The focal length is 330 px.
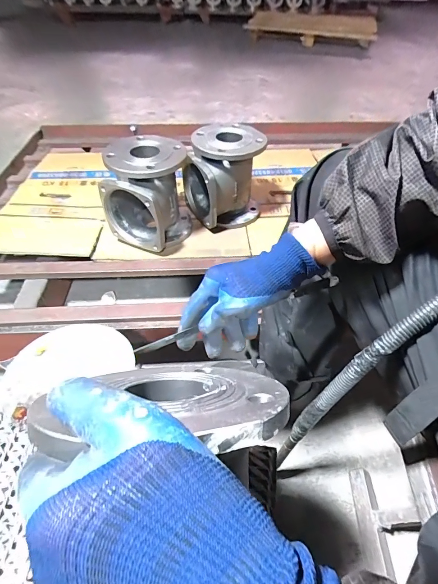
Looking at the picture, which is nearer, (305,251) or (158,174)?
(305,251)

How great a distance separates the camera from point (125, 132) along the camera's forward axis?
1309mm

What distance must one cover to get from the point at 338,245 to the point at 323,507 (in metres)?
0.461

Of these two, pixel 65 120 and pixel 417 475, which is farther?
pixel 65 120

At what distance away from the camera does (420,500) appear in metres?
0.343

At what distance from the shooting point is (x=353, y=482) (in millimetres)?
532

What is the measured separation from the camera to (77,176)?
1065 mm

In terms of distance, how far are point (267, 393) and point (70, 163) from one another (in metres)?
1.142

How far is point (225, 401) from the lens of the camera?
0.701ft

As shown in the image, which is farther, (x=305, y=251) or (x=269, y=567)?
(x=305, y=251)

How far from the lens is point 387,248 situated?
0.319 meters

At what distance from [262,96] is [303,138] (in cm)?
121.6

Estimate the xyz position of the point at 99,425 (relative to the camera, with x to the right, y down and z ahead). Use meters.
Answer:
(-0.053, 0.060, 0.144)

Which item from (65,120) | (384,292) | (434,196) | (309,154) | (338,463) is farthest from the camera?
(65,120)

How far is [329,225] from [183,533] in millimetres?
288

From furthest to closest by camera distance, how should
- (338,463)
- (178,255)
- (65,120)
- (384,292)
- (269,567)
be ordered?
(65,120) > (178,255) > (338,463) > (384,292) > (269,567)

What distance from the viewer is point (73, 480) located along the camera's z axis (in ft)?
0.419

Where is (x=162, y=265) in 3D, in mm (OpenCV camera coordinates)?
(-131, -61, 785)

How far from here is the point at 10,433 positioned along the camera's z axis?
1.393 ft

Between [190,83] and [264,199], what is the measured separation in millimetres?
1931

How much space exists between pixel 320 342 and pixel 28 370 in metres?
0.427

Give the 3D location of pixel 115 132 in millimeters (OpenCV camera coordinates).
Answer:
(-390, -601, 1296)

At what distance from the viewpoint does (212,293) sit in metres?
0.361
